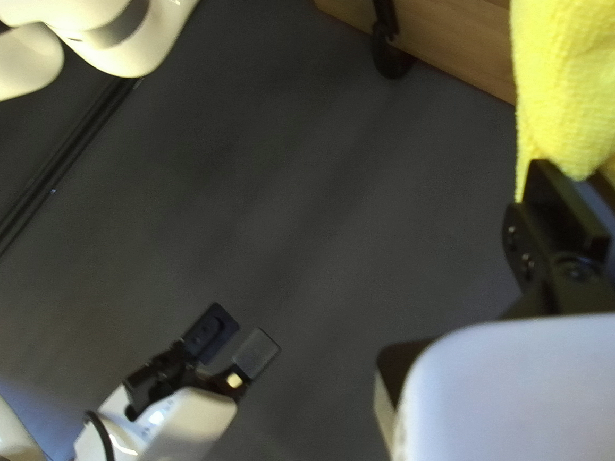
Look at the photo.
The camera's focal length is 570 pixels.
Prompt: How far from the camera would you say the surface at <423, 389> is?
Response: 2.8 inches

Prompt: how far apart the surface at <423, 389> and the surface at <474, 5>
Response: 25.5 inches

Prompt: Estimate the distance from the camera to the surface at <466, 321>.
Response: 29.5 inches

Prompt: What's the length of the vector from the surface at <466, 321> to the surface at <405, 163>?
Response: 9.5 inches

Prompt: Estimate, in the real 3D scene, the distance from the surface at <605, 61> to the surface at <460, 181>.
Response: 27.3 inches

Prompt: The surface at <474, 5> or the surface at <605, 61>: which one is nearer the camera?
Response: the surface at <605, 61>

Prompt: In this picture, how far from the camera is the surface at <460, 181>?
Response: 31.3 inches

Prompt: Give the depth of the surface at <154, 351> relative to the camera.
Response: 33.4 inches

